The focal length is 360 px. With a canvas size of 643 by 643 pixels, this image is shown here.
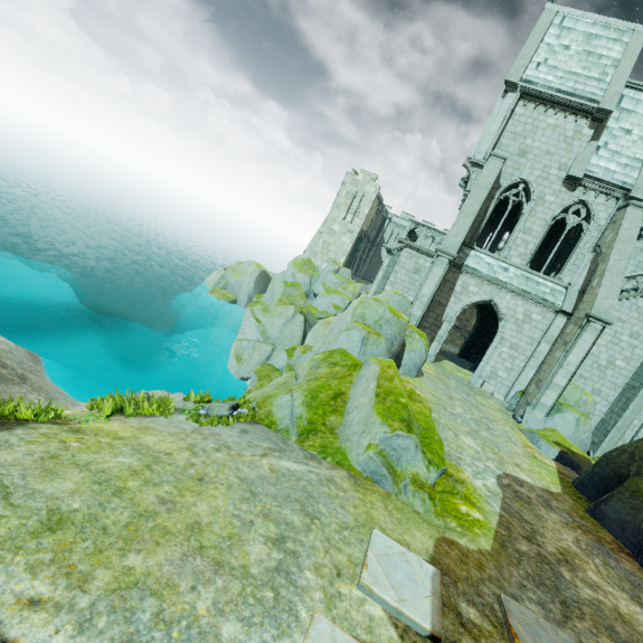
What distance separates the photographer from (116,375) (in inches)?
892

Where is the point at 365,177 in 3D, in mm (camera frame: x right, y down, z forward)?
(5494, -18237, 45903)

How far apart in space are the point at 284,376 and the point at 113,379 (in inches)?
567

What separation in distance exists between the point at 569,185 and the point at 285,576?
23.2 metres

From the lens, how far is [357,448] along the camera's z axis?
23.5ft

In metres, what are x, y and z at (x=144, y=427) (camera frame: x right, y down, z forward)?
(-2.91, 1.75, 5.81)

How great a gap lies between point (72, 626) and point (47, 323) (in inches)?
1108

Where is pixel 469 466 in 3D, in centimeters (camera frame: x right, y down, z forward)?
(391, 387, 945)

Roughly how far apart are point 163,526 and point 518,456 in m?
11.9

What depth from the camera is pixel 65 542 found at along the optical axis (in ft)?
10.6

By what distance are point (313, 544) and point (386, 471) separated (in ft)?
9.13

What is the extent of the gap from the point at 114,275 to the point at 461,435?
230ft

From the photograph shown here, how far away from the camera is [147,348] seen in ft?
101

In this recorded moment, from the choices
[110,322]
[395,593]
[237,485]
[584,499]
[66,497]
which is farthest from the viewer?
[110,322]

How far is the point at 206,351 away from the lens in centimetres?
3044

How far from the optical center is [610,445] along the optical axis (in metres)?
19.1

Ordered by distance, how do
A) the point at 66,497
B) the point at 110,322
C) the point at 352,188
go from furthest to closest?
the point at 352,188
the point at 110,322
the point at 66,497

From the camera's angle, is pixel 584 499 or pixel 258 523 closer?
pixel 258 523

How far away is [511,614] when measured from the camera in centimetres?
471

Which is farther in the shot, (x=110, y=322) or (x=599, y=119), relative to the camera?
(x=110, y=322)

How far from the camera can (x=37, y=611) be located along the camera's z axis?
2.68 metres

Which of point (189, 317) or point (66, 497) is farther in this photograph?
point (189, 317)

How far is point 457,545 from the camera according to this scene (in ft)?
19.4
